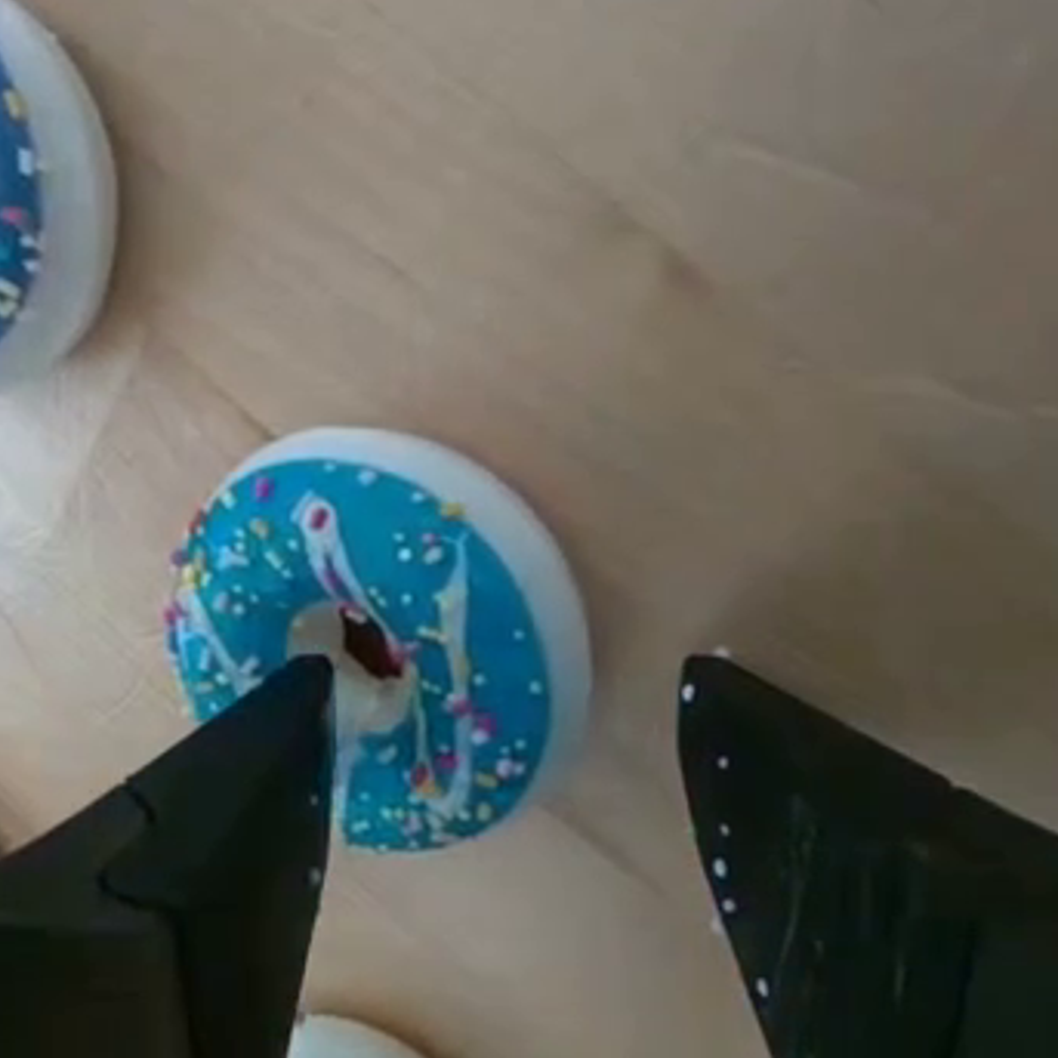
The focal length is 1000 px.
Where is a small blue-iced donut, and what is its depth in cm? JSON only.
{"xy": [368, 559], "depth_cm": 9.7}
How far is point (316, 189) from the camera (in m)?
0.105
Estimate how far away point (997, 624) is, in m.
0.090
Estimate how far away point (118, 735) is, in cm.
15.1
